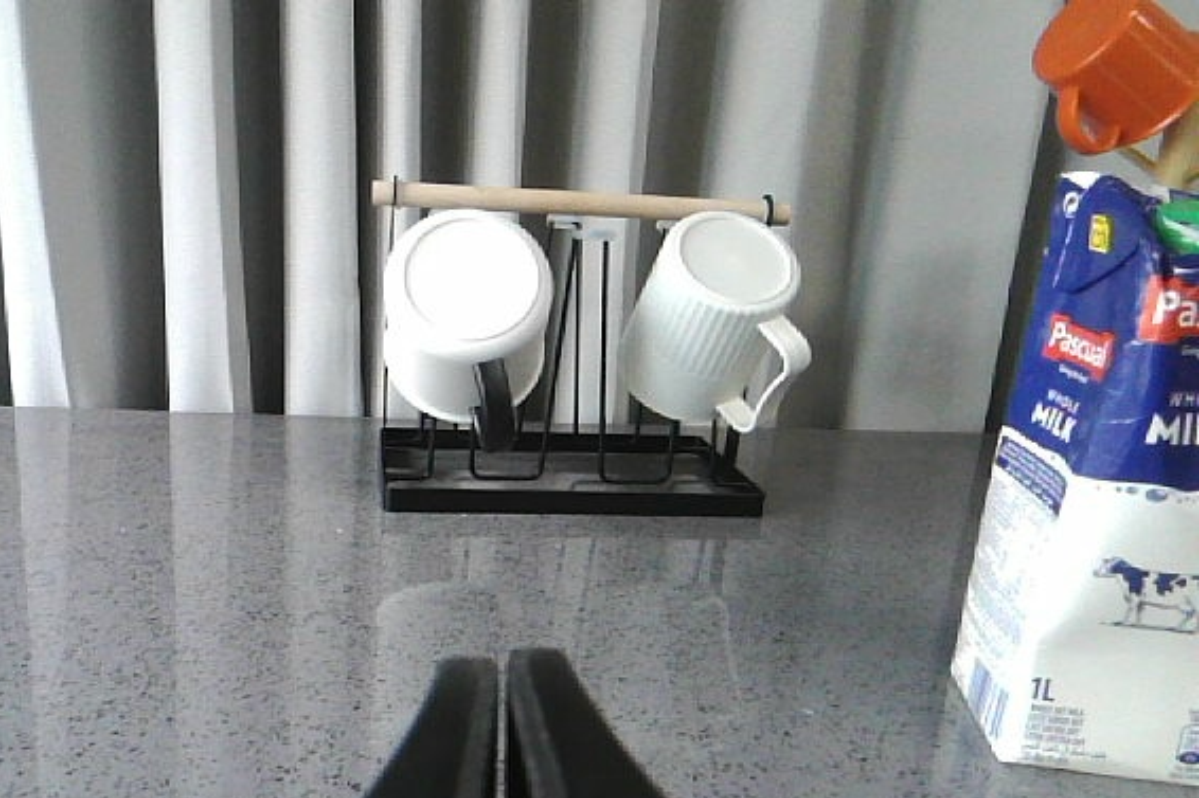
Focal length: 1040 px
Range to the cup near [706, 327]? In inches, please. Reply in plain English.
The cup near [706, 327] sits 21.9 in from the camera.

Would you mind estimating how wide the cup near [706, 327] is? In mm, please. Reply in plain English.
The width across the cup near [706, 327] works out to 99 mm.

